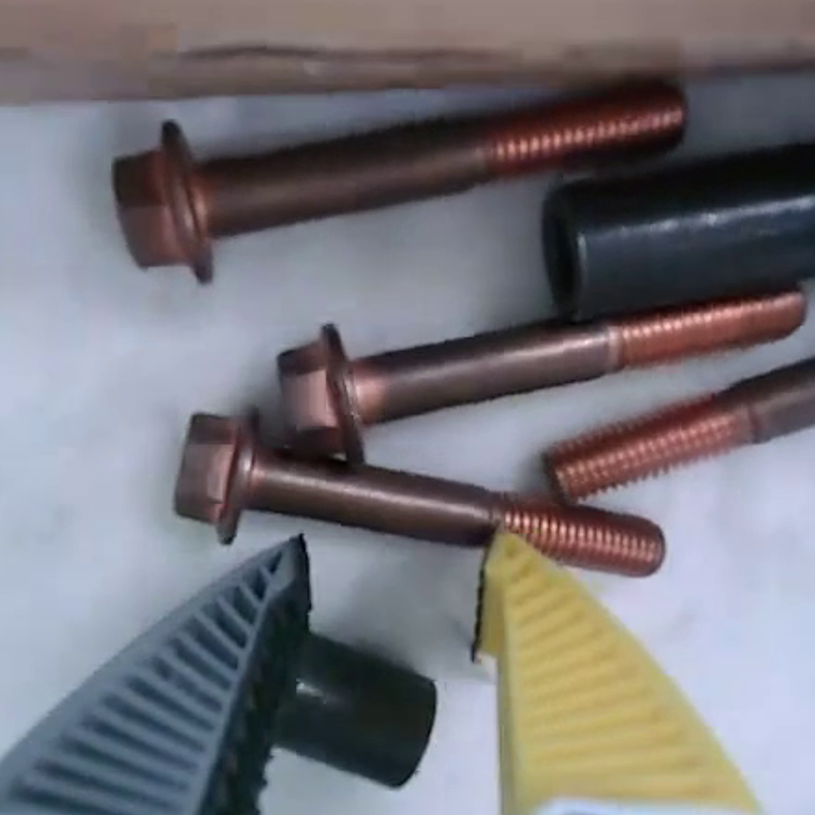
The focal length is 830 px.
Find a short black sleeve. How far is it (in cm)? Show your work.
Pixel: (356, 714)
Edges: (340, 770), (379, 654)
Apparent size = sqrt((379 - 340)^2 + (770 - 654)^2) = 122 px
Actual size: about 1.9 cm
Depth = focal length * actual size / apparent size = 830 * 1.9 / 122 = 12.9 cm
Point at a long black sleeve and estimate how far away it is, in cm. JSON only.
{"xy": [743, 239], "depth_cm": 11.8}
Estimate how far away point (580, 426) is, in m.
0.139
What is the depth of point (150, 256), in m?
0.122
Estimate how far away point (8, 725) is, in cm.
14.5
